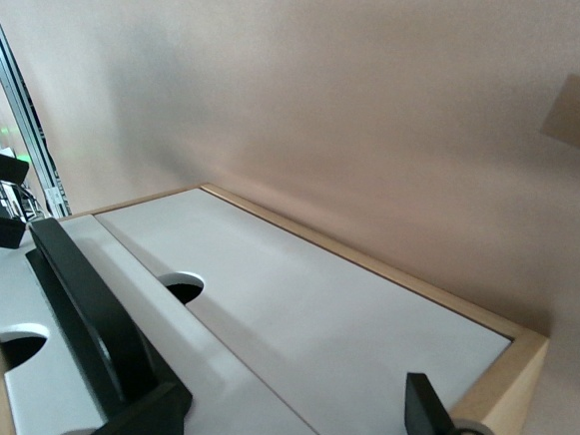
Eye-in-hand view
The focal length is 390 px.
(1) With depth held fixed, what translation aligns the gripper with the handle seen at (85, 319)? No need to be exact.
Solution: Left: 8 centimetres and up: 3 centimetres.
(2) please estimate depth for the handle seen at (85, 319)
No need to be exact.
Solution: 15 centimetres.
